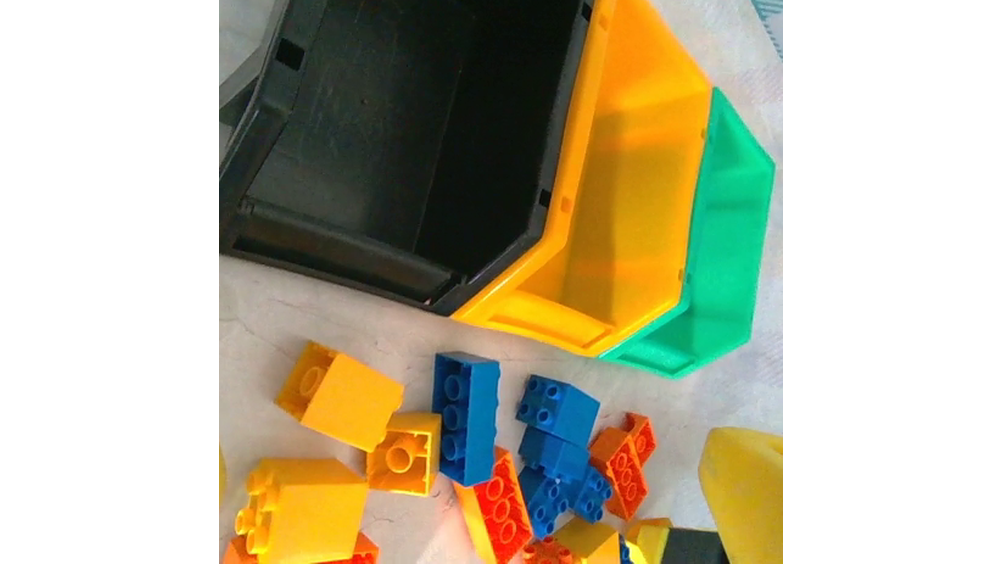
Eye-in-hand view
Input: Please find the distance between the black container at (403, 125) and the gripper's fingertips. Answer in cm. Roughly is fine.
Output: Roughly 19 cm.
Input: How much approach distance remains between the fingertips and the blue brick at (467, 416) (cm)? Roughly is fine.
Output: Roughly 12 cm.
